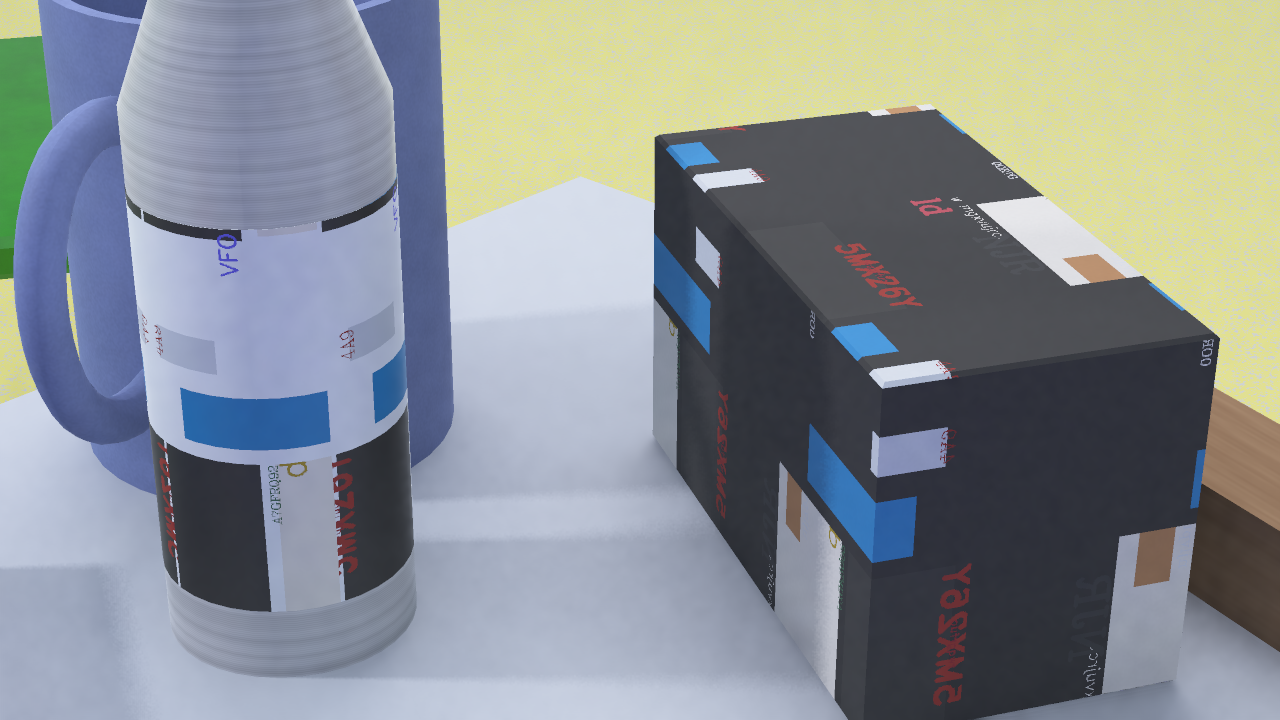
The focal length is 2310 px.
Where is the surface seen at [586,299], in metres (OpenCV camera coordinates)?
(-0.014, -0.016, 0.598)

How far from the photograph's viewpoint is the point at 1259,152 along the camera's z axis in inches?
114.08

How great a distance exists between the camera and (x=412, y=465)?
20.40 inches

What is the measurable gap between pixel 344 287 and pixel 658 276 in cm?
11.1

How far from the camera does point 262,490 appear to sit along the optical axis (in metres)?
0.43

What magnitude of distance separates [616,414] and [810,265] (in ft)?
0.38

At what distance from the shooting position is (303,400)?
419mm

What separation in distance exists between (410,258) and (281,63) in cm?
10.7

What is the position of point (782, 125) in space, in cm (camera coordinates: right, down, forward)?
(3.1, -5.1, 50.3)

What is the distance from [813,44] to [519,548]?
2831 millimetres

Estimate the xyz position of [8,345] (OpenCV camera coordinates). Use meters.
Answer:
(-0.655, -0.015, 2.396)

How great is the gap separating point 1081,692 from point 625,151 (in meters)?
2.48

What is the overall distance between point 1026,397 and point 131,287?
0.635 feet

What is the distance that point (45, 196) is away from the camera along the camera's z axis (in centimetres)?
44.4

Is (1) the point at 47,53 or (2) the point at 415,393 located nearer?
(1) the point at 47,53

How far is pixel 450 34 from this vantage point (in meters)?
3.30

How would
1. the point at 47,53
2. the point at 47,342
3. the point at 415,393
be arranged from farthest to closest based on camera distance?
the point at 415,393 → the point at 47,53 → the point at 47,342

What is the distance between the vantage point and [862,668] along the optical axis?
42.0cm

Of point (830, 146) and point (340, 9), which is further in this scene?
point (830, 146)

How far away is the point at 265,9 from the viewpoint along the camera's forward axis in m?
0.39

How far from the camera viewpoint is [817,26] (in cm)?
333.5

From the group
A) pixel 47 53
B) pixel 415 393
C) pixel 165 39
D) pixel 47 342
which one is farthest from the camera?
pixel 415 393
